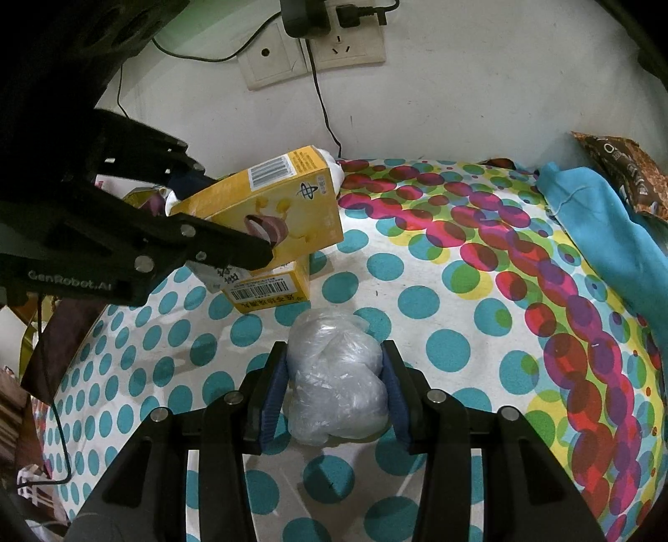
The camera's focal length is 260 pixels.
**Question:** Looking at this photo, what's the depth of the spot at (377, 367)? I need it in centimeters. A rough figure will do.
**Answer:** I'd say 10 cm.

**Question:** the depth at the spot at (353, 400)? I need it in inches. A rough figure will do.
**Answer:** That's 3 in.

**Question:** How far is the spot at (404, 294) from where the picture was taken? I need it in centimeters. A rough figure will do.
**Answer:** Around 15 cm.

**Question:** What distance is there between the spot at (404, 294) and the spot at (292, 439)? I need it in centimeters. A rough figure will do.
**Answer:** Roughly 10 cm.

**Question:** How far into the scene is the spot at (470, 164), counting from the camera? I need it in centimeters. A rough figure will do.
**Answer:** Approximately 23 cm.

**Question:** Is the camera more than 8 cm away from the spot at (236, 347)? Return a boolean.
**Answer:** True

